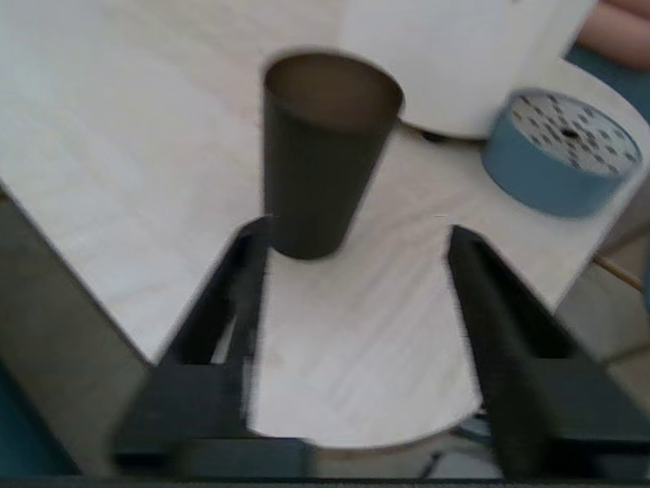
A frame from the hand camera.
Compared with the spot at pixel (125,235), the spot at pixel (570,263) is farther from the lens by 5.6 cm.
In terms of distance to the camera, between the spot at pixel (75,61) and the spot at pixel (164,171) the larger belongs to the spot at pixel (75,61).
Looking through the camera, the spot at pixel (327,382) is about 26.0 cm away.
